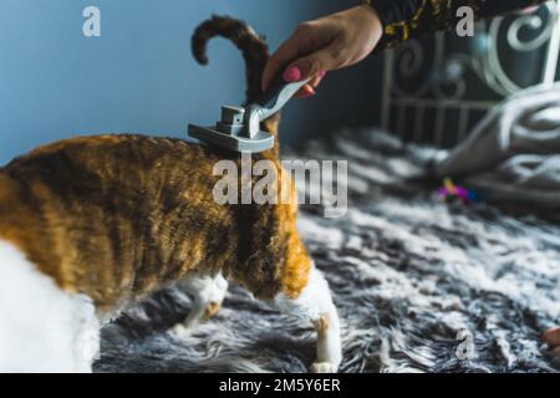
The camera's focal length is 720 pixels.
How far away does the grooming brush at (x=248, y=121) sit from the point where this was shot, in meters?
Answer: 0.73 m from the camera.
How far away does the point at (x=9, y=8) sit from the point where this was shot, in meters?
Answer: 0.62 m from the camera.
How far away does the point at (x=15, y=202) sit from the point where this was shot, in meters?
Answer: 0.63 m from the camera.
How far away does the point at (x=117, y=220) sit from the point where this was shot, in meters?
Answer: 0.67 m from the camera.
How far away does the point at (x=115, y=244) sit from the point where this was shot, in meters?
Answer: 0.67 m from the camera.
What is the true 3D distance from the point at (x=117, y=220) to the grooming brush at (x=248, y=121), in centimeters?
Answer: I'd say 17 cm.
